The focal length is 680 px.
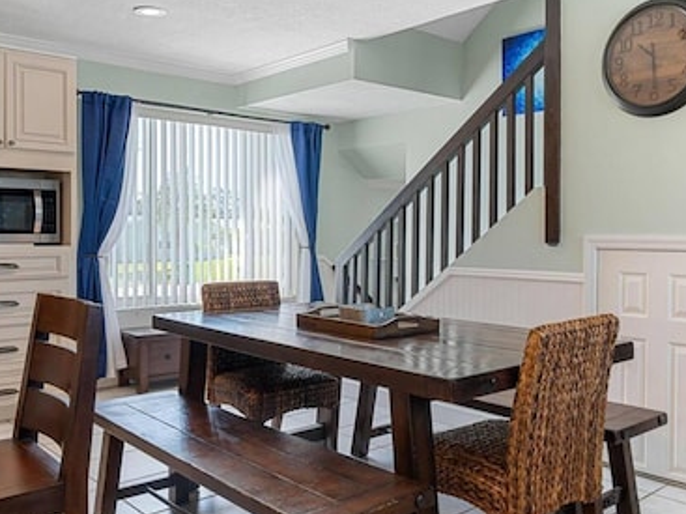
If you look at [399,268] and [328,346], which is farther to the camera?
[399,268]

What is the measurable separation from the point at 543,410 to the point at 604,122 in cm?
195

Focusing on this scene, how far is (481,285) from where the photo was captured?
157 inches

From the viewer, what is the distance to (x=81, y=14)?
4275 mm

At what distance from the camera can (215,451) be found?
90.6 inches

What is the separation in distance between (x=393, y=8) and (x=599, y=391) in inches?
108

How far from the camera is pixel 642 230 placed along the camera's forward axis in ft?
10.5

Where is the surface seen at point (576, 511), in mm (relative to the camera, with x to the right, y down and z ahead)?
(890, 964, 2541)

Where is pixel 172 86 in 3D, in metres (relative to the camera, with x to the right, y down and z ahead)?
(-1.36, -1.38, 5.61)

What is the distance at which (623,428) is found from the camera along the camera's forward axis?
2552 mm

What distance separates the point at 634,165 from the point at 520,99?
2.61 meters

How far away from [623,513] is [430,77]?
3.66m

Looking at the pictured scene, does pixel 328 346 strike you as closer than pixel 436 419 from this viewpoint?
Yes

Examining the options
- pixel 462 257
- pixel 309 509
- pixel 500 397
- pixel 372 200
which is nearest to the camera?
pixel 309 509

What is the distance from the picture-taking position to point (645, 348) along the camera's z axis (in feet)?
10.6

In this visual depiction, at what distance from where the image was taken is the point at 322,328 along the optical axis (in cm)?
267

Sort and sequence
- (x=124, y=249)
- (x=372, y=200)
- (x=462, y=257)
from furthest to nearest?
1. (x=372, y=200)
2. (x=124, y=249)
3. (x=462, y=257)

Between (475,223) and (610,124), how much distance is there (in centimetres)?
100

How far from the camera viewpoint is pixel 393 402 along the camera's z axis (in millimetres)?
2103

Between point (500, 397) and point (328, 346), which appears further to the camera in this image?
point (500, 397)

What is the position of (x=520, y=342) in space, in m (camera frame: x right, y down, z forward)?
(0.64, 0.31, 2.41)

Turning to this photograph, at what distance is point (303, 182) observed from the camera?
6.30 metres

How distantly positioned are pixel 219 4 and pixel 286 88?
1382 mm
